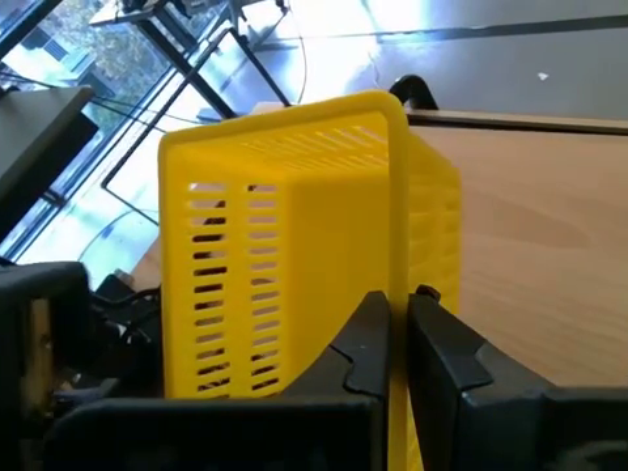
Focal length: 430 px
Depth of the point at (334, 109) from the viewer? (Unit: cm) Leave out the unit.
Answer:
10.8
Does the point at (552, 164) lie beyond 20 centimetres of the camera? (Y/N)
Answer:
Y
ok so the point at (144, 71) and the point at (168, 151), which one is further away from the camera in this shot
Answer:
point at (144, 71)
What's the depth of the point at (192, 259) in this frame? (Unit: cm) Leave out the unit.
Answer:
16.1
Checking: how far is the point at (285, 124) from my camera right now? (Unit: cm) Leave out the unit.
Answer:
11.8
